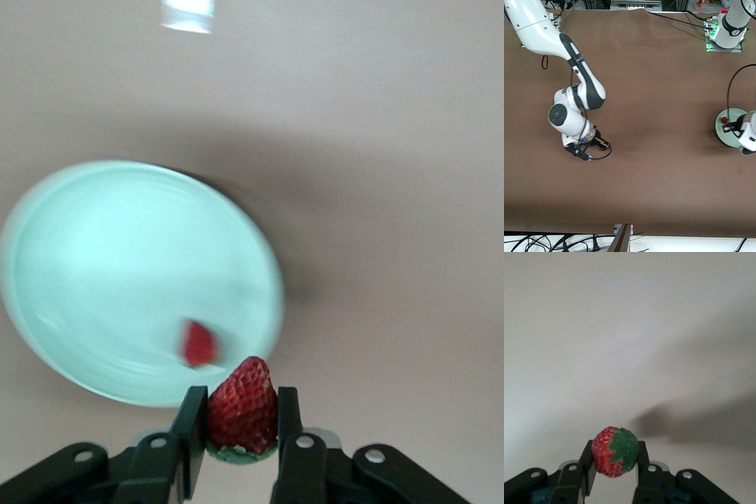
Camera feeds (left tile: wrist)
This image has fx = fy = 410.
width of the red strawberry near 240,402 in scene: 2.5 cm.
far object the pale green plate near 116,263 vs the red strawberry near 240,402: The pale green plate.
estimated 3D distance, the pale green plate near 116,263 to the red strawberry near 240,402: 19.8 cm.
